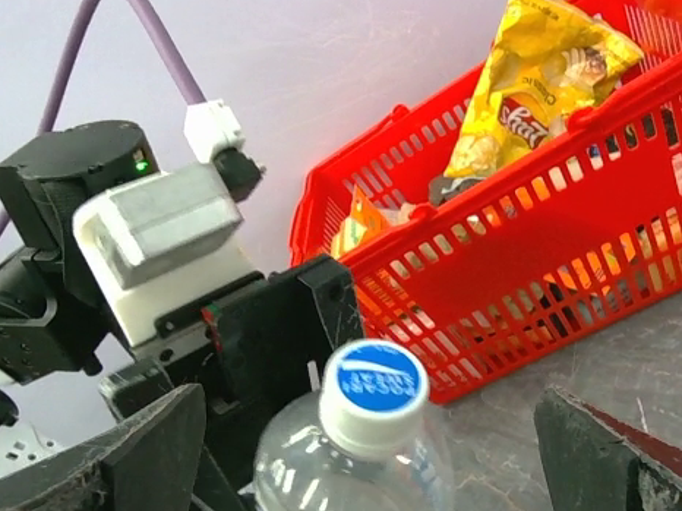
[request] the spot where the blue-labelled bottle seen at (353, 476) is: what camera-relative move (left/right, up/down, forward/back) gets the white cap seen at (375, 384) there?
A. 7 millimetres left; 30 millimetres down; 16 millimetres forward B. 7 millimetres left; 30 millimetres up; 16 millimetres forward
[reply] A
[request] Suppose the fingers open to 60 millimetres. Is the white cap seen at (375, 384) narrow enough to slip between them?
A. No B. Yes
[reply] B
